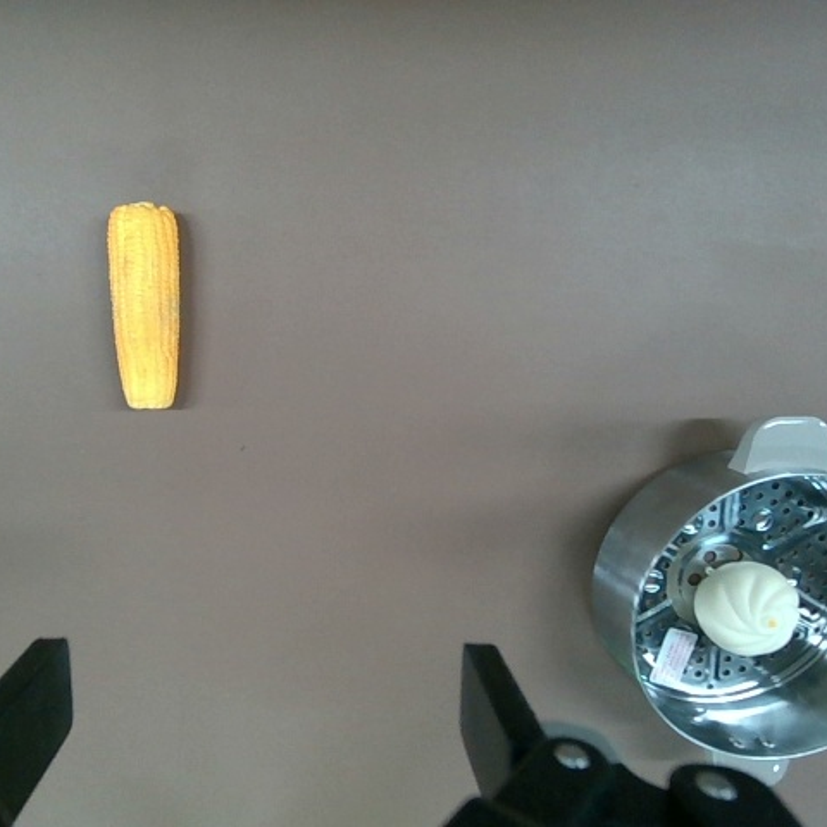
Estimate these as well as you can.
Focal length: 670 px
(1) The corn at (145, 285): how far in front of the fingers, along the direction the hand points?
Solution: 34.5 cm.
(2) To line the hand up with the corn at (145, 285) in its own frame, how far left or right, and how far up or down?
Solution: Left 11.2 cm and up 11.8 cm.
